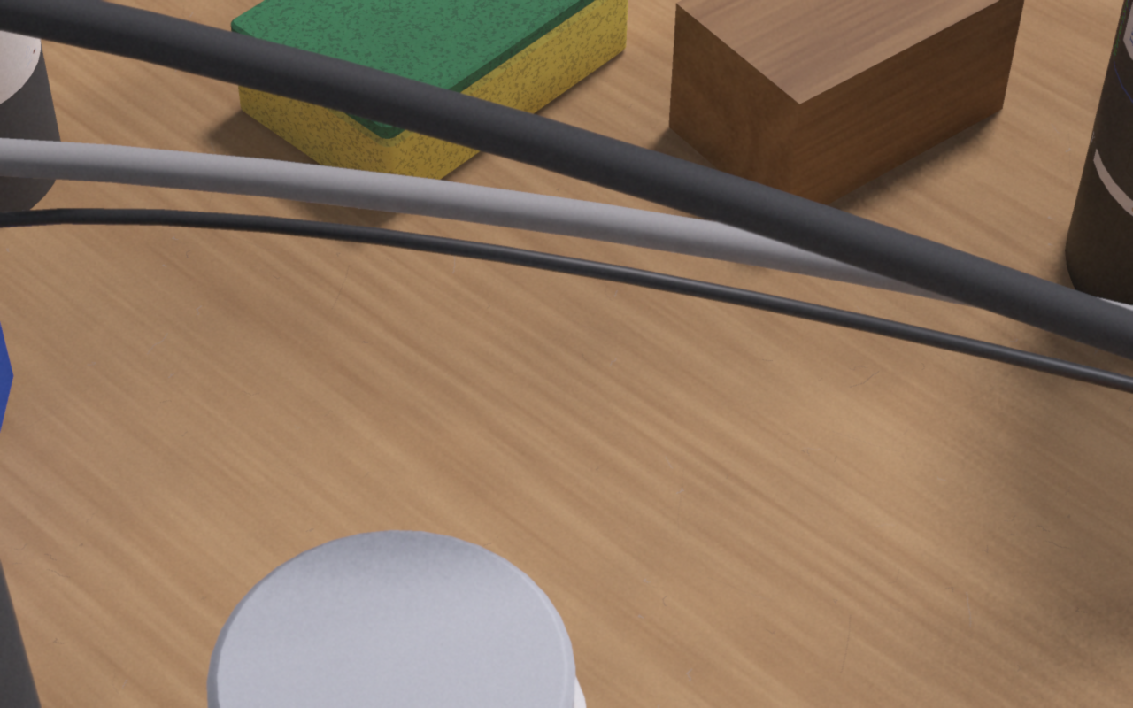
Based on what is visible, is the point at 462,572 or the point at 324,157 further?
the point at 324,157

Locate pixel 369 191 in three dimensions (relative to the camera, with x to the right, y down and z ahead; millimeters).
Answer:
(-37, -31, 435)

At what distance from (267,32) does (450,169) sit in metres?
0.063

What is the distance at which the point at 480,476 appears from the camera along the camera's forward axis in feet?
1.881

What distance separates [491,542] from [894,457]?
0.343ft

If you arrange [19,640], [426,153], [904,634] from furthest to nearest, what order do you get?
[426,153]
[904,634]
[19,640]

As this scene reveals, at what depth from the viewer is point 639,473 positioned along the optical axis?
0.575 metres

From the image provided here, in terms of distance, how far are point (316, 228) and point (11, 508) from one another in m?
0.178

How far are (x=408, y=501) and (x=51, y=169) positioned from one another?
0.533 ft

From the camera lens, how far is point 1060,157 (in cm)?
65.5

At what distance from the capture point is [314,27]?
2.092ft

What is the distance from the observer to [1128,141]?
0.572 meters

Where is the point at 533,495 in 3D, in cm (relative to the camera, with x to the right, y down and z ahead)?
(-0.8, 3.5, 57.0)

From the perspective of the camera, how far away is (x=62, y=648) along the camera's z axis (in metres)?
0.537

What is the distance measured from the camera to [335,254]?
625mm

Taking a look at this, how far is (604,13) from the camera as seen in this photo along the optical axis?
66.2 centimetres

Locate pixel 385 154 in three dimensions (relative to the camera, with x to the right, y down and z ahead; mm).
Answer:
(-49, -54, 619)

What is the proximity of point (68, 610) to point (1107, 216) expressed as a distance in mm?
278

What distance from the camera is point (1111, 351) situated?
410 millimetres

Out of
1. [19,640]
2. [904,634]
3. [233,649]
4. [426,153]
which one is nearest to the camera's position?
[19,640]

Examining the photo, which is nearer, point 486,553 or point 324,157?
point 486,553

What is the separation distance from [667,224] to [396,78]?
0.255ft
